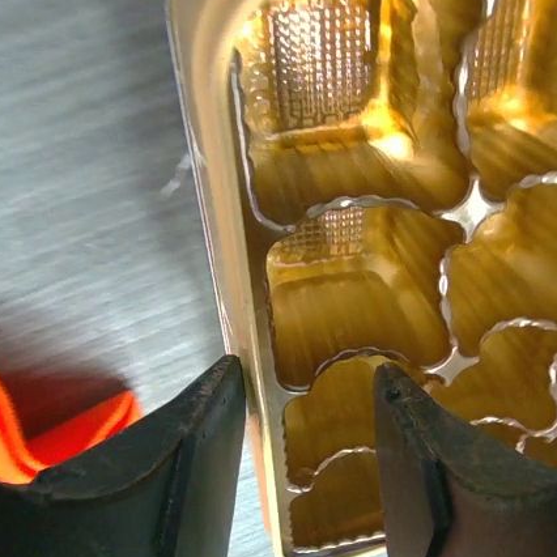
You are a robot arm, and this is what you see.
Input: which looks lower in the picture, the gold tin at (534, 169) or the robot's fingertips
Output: the robot's fingertips
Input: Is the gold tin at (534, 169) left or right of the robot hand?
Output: right
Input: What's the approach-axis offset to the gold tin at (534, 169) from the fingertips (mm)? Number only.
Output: 43
